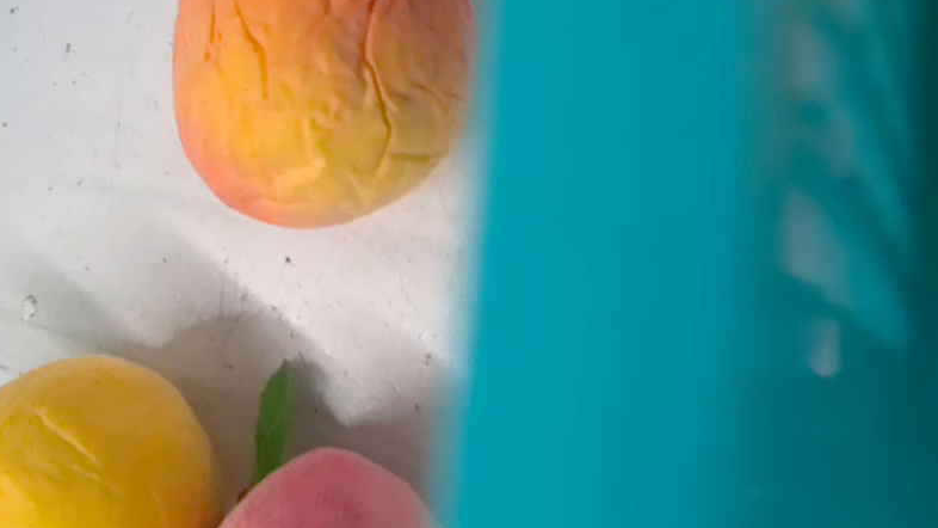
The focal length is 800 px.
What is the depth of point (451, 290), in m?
0.220
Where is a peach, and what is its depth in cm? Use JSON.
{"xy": [328, 26], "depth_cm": 15.6}
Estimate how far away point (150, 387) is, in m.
0.211
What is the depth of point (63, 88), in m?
0.250
